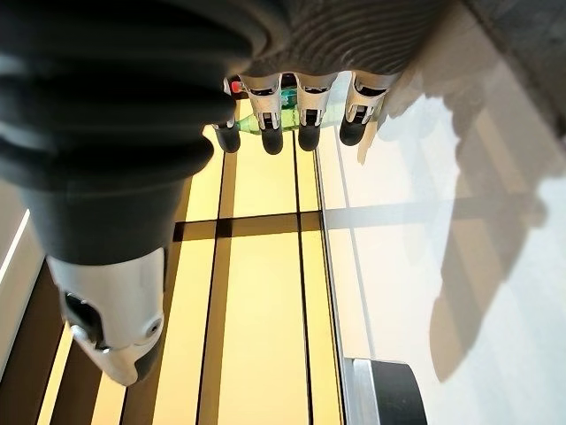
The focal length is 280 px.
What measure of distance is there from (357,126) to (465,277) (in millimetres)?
94

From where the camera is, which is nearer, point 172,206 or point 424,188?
point 172,206

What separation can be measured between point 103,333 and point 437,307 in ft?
0.385

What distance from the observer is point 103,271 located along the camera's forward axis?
68 mm

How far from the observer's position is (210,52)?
56 mm

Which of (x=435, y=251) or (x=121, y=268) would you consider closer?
(x=121, y=268)

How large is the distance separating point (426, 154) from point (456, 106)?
0.024m

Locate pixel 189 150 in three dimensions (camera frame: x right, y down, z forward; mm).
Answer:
(-19, -18, 66)

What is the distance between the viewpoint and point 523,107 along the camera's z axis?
6.2cm

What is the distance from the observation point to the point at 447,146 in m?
0.085

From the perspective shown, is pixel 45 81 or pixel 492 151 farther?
pixel 492 151

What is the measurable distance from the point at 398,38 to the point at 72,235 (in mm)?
99

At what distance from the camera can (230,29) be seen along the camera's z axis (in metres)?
0.055

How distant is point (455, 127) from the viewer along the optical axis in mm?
80

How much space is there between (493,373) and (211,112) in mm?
105

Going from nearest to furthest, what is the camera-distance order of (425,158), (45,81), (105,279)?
(45,81), (105,279), (425,158)

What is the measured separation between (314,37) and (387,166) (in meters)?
0.090

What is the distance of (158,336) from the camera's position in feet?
0.295

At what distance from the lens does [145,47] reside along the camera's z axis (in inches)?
1.95

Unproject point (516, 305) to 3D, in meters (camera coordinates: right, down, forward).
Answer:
(0.062, 0.020, 0.070)

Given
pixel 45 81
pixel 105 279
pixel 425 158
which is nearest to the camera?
pixel 45 81

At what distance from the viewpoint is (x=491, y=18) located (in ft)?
0.214

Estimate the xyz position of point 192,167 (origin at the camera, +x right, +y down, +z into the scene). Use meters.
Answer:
(-0.019, -0.014, 0.067)
